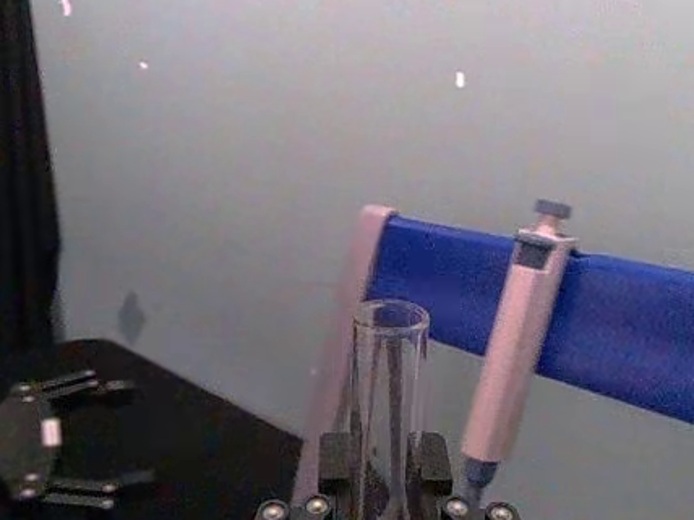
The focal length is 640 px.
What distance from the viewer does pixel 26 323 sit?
3.223 feet

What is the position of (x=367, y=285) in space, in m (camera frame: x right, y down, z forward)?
(0.013, 0.017, 0.418)

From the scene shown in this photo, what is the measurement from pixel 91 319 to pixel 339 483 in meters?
0.897

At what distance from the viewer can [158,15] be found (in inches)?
28.54

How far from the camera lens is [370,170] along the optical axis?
1.834 ft

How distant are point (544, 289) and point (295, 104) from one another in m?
0.361

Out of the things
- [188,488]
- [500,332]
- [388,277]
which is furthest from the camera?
[188,488]

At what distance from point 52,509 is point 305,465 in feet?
0.513

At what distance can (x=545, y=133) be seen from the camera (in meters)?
0.447

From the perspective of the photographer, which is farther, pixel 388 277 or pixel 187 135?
pixel 187 135

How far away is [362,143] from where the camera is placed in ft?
1.835

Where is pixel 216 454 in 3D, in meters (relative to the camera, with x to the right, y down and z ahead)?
(-0.129, 0.192, 0.632)

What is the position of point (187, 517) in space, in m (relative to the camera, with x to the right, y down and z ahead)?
(-0.133, 0.215, 0.534)

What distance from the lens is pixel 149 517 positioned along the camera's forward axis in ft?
1.741

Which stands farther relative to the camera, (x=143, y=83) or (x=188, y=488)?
(x=143, y=83)

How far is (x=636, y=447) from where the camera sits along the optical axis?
440 mm

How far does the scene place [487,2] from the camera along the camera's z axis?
459 millimetres

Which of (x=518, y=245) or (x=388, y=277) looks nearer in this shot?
(x=518, y=245)

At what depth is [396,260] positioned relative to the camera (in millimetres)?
410

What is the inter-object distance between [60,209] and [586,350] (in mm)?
848

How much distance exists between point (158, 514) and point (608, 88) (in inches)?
18.86

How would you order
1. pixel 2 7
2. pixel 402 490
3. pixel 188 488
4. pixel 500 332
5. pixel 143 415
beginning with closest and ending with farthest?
pixel 402 490, pixel 500 332, pixel 188 488, pixel 143 415, pixel 2 7

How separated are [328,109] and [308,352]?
244 mm
